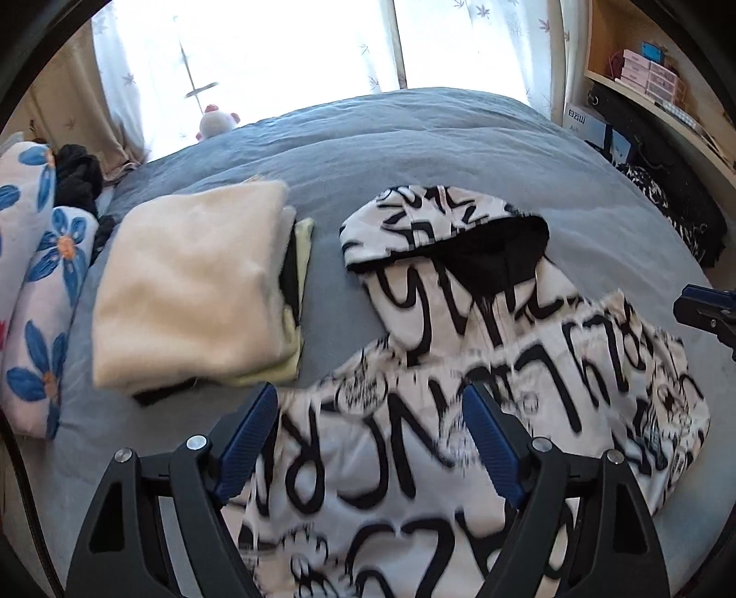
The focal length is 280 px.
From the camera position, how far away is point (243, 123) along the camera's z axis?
0.79 meters

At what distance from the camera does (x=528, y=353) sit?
266 millimetres

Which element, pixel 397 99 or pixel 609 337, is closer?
pixel 609 337

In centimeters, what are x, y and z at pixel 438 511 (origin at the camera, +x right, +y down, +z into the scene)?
(6.1, 17.0, 19.7)

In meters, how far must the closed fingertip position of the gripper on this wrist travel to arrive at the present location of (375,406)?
0.13

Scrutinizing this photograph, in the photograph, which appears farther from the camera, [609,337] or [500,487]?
[609,337]

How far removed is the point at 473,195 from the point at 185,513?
17.88 inches

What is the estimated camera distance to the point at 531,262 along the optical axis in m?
0.31

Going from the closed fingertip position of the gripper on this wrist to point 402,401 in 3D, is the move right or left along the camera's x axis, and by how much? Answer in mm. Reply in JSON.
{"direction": "right", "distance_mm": 32}

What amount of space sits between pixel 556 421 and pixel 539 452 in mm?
211

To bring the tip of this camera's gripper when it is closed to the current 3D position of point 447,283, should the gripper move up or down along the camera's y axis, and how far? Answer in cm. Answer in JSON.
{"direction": "up", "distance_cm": 6.7}

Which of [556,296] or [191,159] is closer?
[556,296]

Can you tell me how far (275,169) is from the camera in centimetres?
51.3

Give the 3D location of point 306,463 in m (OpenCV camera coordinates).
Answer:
(-0.053, 0.129, 0.218)

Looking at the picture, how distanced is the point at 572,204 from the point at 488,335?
1.186ft

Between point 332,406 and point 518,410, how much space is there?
0.18 meters

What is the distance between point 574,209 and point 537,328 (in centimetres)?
30.5

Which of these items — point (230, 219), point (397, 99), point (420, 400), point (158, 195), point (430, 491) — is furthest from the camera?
point (397, 99)

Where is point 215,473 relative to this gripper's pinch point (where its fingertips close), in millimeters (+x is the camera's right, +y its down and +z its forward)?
(-43, 11, -67)

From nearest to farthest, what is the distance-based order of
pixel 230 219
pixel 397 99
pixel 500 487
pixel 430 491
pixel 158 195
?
1. pixel 500 487
2. pixel 430 491
3. pixel 230 219
4. pixel 158 195
5. pixel 397 99

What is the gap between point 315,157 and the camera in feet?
1.69

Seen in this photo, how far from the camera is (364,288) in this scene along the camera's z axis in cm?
33.3

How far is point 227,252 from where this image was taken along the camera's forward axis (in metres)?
0.28

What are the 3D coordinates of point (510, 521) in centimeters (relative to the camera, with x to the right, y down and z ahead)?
(12.6, 18.4, 17.8)

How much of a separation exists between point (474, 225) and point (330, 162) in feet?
1.07

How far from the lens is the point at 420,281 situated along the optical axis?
0.29m

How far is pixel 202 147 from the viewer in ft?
2.29
